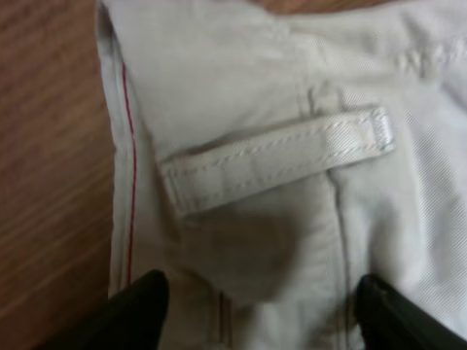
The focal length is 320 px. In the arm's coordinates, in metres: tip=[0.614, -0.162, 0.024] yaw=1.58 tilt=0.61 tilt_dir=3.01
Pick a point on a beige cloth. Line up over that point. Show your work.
Beige cloth: pixel (344, 142)
Where the gripper would land: (261, 287)
Offset right in the image ≈ 0.021 m
Offset up in the image ≈ 0.043 m
Image right, in the arm's axes = (cos(yaw), sin(yaw)) = (cos(1.58), sin(1.58)) = (-0.009, 1.000)
Image up, in the arm's axes = (-sin(yaw), cos(yaw)) = (-1.000, -0.009)
Move = offset right × image right + offset up × image up = 0.021 × (-0.009, 1.000) + 0.043 × (-1.000, -0.009) = (-0.043, 0.021) m
Target = tip + move = (0.614, -0.162) + (-0.043, 0.021) = (0.571, -0.141) m
Length of the move = √((-0.043)² + 0.021²) = 0.048 m
Already lined up (within 0.02 m)? 0.048 ≥ 0.02, so no
